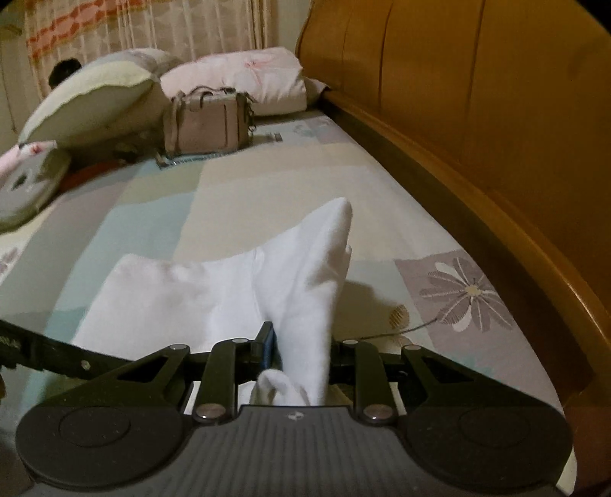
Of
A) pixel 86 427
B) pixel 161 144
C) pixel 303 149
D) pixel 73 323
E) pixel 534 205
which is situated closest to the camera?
pixel 86 427

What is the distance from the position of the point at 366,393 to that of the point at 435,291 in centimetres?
19.9

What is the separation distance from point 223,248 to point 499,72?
1.158ft

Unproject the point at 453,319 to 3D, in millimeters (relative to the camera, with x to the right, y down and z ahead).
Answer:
(130, 46, 207)

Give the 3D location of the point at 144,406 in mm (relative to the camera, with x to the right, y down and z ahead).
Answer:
(-35, 33, 54)

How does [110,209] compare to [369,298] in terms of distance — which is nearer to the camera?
[369,298]

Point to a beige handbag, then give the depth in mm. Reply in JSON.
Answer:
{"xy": [208, 121], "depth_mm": 528}

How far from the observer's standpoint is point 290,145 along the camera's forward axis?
545 millimetres

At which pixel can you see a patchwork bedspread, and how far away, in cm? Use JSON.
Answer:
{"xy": [248, 183], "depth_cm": 43.0}

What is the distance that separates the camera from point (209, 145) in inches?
21.78

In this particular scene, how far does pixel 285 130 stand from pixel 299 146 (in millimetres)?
135

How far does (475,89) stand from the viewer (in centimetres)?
21.7

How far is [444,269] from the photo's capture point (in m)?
0.252

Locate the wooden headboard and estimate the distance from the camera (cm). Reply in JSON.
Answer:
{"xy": [477, 125], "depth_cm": 22.8}

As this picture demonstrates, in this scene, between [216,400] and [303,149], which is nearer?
[216,400]

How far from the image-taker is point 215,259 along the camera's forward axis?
0.296m

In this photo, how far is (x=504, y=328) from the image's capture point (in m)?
0.190

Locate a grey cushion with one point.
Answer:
(27, 191)

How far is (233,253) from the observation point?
0.300m

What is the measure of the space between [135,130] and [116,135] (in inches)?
2.43

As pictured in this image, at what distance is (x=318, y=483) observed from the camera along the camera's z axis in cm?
3.8

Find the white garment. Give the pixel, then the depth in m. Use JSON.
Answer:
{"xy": [214, 294], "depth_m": 0.215}
